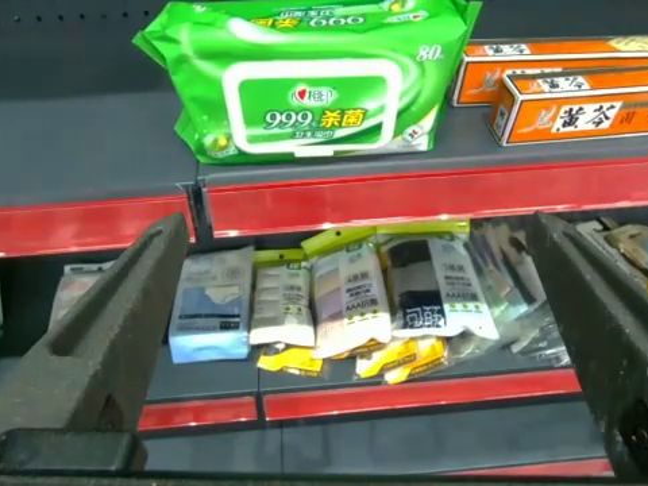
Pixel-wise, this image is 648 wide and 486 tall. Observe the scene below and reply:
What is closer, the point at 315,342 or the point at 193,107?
the point at 193,107

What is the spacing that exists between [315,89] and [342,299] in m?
0.45

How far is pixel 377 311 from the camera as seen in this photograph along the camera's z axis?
657 millimetres

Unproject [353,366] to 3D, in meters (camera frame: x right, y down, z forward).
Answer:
(0.044, 0.190, 0.682)

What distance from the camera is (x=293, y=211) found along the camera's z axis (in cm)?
33.8

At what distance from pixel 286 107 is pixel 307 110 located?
0.01 meters

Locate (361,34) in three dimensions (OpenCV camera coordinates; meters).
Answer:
(0.022, -0.127, 0.270)

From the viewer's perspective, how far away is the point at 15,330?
720 mm

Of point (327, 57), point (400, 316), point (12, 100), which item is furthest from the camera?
point (400, 316)

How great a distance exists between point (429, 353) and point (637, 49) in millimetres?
435

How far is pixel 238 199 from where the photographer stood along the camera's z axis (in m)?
0.33

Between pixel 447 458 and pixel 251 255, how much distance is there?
1.566ft

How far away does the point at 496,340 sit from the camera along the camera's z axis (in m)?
0.68

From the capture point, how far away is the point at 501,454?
29.54 inches

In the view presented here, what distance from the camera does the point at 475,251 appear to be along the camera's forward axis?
765mm

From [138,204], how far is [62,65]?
24.4cm

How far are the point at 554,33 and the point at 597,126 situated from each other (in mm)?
173

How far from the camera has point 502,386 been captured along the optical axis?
710mm

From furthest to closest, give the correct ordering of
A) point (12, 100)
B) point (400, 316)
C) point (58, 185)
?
point (400, 316) → point (12, 100) → point (58, 185)

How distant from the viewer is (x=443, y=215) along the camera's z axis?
355 mm

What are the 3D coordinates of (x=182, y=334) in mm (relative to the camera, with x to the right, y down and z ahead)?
(-217, 140, 676)

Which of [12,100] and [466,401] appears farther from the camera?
[466,401]

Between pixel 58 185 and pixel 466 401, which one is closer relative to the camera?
pixel 58 185
